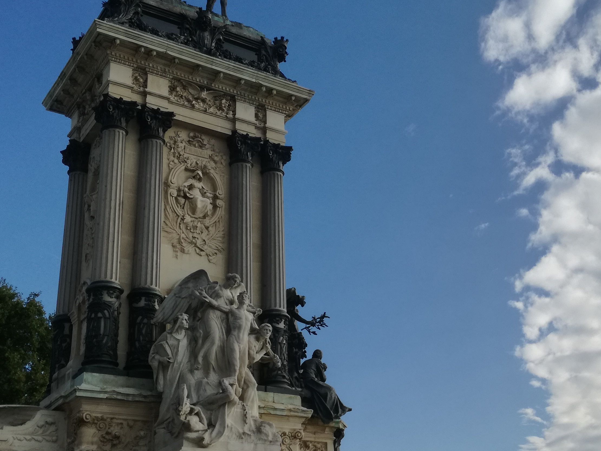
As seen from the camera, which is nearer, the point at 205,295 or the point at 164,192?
the point at 205,295

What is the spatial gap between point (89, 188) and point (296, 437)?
6.93 meters

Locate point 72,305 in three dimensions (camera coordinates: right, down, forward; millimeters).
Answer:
(-4529, 1626, 17689)

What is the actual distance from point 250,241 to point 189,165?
204 centimetres

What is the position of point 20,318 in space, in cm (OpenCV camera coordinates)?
(-1016, 344, 3239)

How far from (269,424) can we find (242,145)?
685 centimetres

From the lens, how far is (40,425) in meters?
14.9

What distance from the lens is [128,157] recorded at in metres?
17.6

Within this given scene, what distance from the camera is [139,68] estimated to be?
59.6 ft

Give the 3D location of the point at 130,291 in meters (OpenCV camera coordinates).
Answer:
(-3.16, 1.25, 16.45)

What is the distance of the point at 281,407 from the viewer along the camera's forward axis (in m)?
16.3

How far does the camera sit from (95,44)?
1803 centimetres

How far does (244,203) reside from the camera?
59.8ft

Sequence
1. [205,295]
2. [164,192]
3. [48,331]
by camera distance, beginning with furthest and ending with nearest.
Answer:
1. [48,331]
2. [164,192]
3. [205,295]

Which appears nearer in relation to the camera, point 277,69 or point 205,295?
point 205,295

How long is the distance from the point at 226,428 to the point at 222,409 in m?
0.34

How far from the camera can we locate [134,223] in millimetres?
17067

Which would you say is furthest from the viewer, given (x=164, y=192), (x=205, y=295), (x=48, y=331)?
(x=48, y=331)

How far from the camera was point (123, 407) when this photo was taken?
1500 centimetres

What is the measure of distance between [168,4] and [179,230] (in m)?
5.35

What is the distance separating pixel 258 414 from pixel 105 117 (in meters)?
6.66

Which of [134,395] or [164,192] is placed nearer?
[134,395]

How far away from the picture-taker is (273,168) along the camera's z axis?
749 inches
